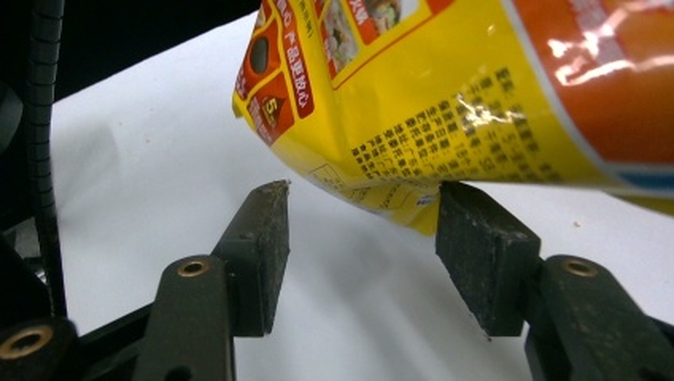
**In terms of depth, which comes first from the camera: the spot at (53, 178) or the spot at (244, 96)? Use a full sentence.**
Between the spot at (53, 178) and the spot at (244, 96), the one closer to the camera is the spot at (244, 96).

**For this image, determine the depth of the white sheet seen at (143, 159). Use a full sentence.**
The camera sees the white sheet seen at (143, 159) at a depth of 24.7cm.

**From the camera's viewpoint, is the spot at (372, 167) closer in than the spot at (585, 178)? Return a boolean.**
False

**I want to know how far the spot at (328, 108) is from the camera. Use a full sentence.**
The spot at (328, 108) has a depth from the camera of 10.6cm.

